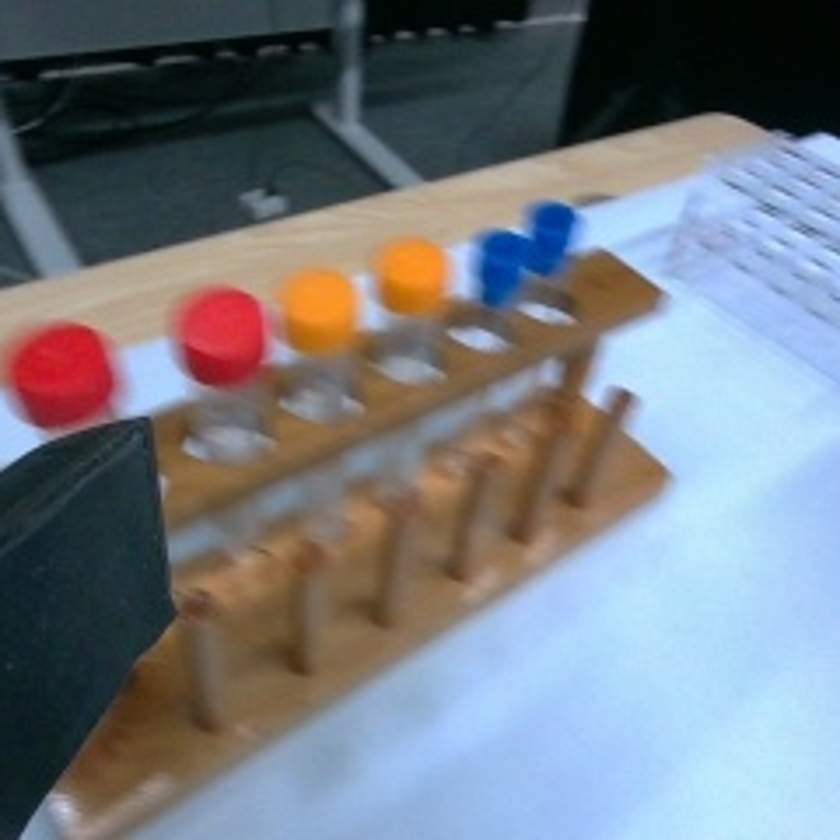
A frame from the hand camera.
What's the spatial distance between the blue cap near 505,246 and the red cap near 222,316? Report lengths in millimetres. 88 mm
